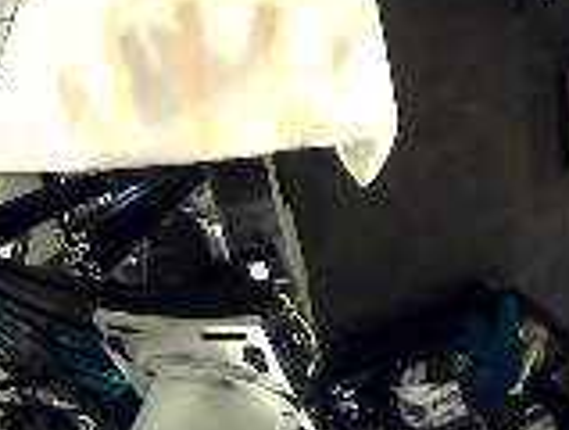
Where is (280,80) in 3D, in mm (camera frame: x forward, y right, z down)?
(173, -4, -91)

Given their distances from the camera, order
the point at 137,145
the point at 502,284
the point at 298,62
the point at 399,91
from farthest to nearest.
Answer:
the point at 502,284, the point at 399,91, the point at 137,145, the point at 298,62

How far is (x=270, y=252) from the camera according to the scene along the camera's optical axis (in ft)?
2.097

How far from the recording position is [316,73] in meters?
0.169

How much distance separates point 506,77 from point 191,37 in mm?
1021

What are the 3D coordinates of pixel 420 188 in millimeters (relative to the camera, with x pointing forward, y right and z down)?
(849, 439, -58)

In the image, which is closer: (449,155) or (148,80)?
(148,80)

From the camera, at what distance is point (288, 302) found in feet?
2.154

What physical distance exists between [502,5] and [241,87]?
3.448 ft

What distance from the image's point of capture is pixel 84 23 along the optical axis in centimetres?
16.4

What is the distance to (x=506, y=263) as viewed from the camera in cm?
97.8

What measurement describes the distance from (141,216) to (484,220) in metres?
1.053

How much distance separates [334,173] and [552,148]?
35.01 inches

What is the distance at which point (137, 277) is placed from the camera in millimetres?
588

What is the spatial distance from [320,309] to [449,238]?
524 mm

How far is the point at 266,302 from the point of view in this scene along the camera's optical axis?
19.7 centimetres

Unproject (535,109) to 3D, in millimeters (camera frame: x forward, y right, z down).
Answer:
(710, 921, -266)

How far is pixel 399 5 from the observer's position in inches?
23.91

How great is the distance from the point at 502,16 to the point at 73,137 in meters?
1.169

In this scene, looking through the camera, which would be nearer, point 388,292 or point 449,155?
point 449,155

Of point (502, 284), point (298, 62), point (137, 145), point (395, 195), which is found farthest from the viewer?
point (502, 284)

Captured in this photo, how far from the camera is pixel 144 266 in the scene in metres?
0.335
